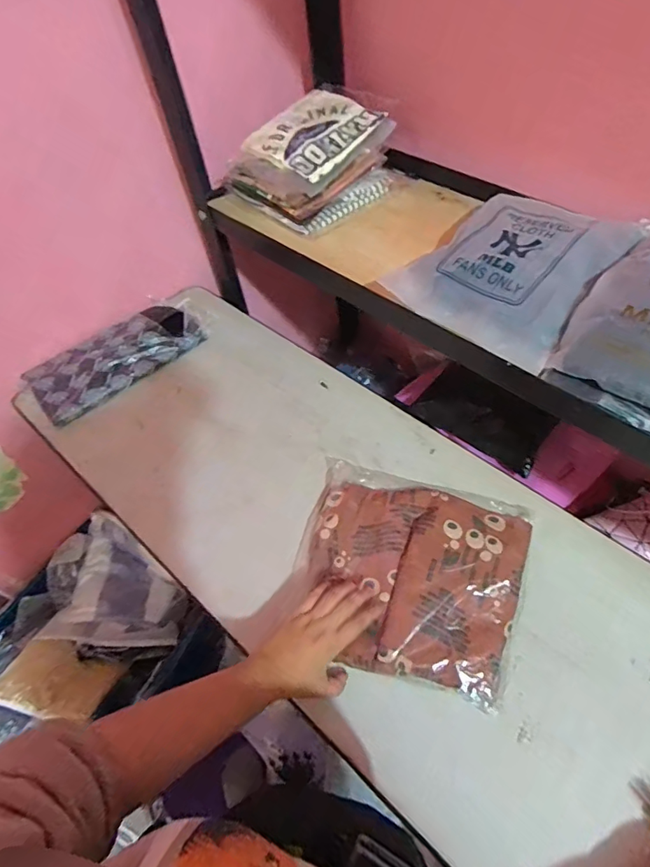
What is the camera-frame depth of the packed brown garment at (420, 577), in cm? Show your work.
Opposite edges: (300, 554), (517, 611)
Actual size parallel to the image plane ~ 31.4 cm
Apparent size = sqrt((517 - 300)**2 + (611 - 554)**2) = 224 px
Focal length ~ 490 px
Distance from the camera = focal length * actual size / apparent size = 490 * 31.4 / 224 = 68.7 cm
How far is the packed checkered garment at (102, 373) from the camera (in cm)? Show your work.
Opposite edges: (37, 404), (193, 317)
Actual size parallel to the image plane ~ 36.4 cm
Apparent size = sqrt((193 - 37)**2 + (404 - 317)**2) = 179 px
Distance from the camera = focal length * actual size / apparent size = 490 * 36.4 / 179 = 99.6 cm
